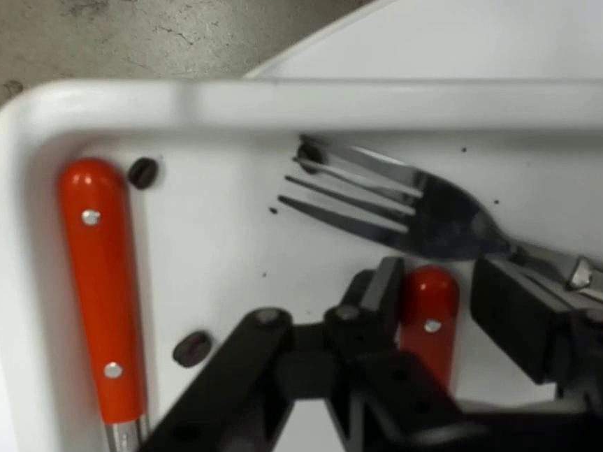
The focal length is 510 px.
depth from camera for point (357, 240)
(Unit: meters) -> approx. 0.157 m
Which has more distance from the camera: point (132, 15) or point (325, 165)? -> point (132, 15)
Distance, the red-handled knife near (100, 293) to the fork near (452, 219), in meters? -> approx. 0.106 m
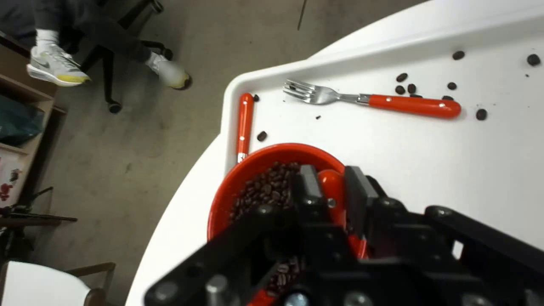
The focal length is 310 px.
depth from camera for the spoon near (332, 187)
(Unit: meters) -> approx. 0.161 m
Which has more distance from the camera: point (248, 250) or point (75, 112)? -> point (75, 112)
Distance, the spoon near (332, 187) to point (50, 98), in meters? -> approx. 2.245 m
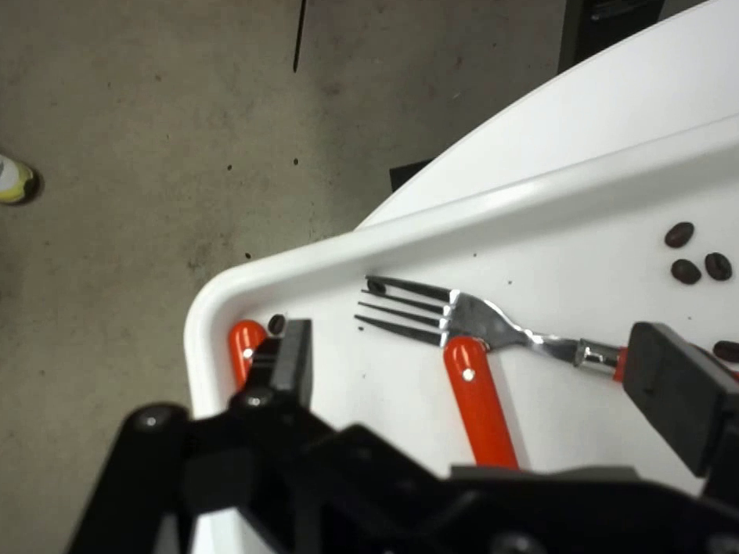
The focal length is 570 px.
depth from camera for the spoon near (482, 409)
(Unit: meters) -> approx. 0.236 m
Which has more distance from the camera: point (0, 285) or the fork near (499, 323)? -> point (0, 285)
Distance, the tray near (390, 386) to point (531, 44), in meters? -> approx. 0.958 m
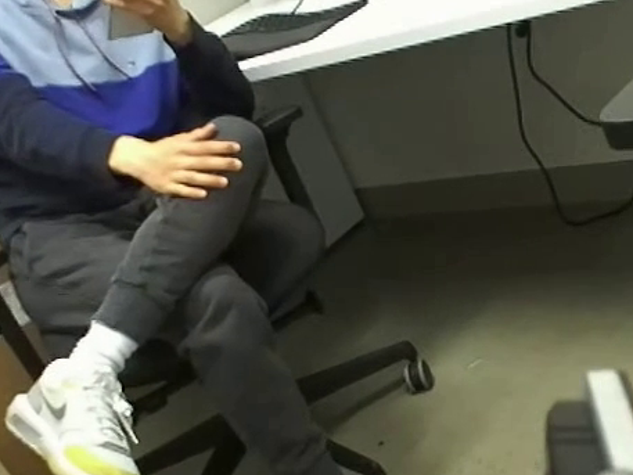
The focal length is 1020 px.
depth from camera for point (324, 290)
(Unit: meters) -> approx. 3.027 m
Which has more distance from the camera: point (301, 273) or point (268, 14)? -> point (268, 14)
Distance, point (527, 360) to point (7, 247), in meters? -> approx. 1.031 m
